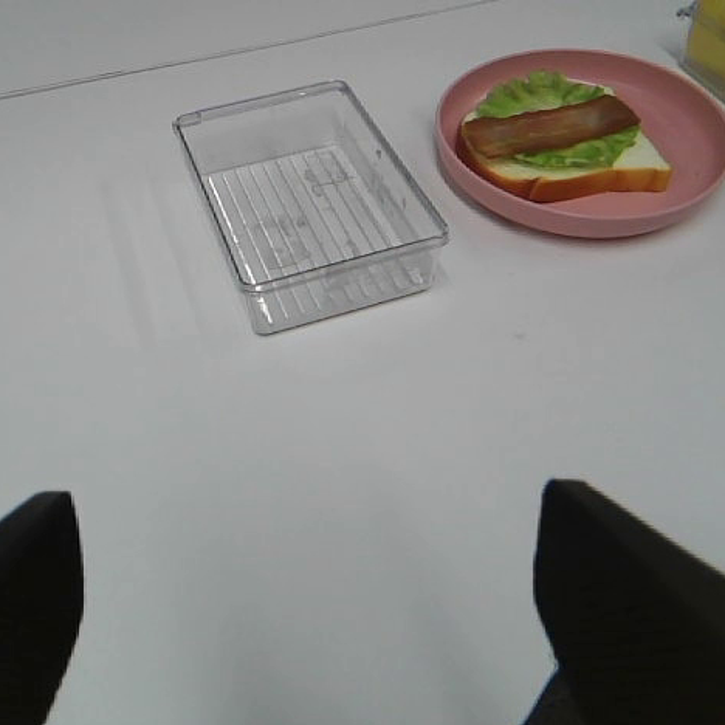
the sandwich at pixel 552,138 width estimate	13.1 cm.
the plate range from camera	58.1 cm.
